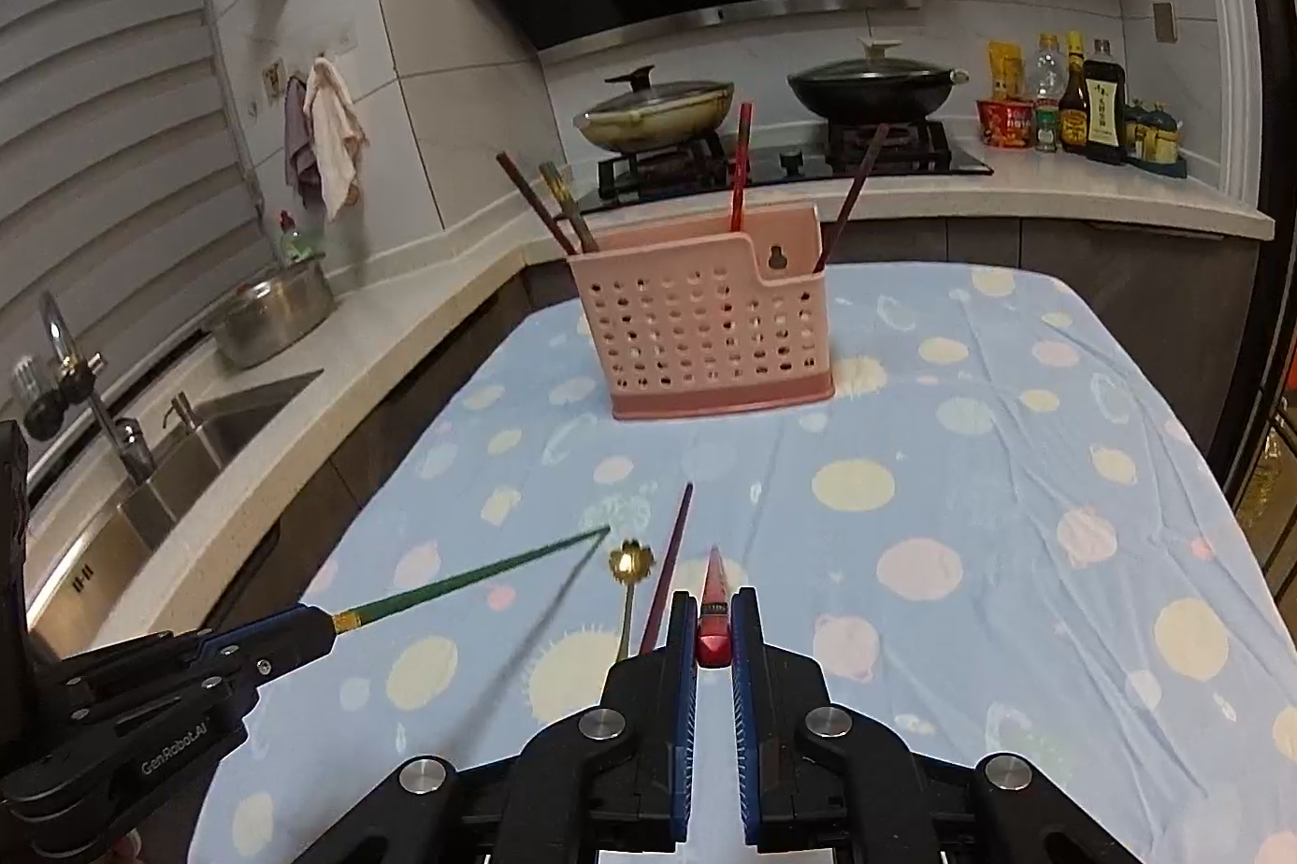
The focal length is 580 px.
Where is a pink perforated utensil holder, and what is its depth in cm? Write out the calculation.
Pixel: (704, 318)
Opposite edges: (590, 328), (825, 300)
Apparent size = sqrt((825 - 590)**2 + (328 - 300)**2) = 237 px
True size ~ 18.1 cm
Distance = focal length * true size / apparent size = 580 * 18.1 / 237 = 44.3 cm
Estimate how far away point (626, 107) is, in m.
0.90
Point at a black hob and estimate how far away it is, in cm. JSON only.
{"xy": [699, 165], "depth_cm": 101.0}
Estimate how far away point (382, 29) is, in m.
0.64
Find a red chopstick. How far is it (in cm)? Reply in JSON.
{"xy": [746, 107], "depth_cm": 39.0}
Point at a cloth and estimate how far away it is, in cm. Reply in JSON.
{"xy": [330, 111], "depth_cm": 70.0}
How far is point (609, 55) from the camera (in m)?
1.13
